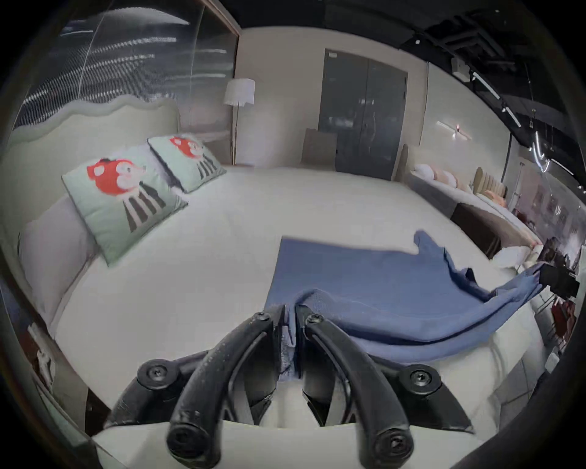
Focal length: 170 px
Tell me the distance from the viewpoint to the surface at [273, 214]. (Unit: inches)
Approximately 24.5in.
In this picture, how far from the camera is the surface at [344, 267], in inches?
It's about 16.4in away.
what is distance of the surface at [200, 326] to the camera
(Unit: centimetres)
25.8cm.
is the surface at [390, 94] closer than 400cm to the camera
Yes
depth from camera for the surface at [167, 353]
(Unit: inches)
That's 7.8in.
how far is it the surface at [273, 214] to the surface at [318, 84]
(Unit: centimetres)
Around 264.1cm, point to point.
